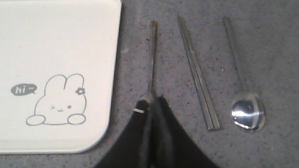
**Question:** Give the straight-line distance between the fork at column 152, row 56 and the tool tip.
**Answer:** approximately 0.271 meters

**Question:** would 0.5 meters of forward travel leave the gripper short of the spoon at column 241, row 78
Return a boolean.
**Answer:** false

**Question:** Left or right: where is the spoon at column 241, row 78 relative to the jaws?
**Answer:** right

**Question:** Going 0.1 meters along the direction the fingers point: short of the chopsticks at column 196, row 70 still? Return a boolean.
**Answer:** true

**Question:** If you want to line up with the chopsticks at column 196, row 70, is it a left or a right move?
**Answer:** right

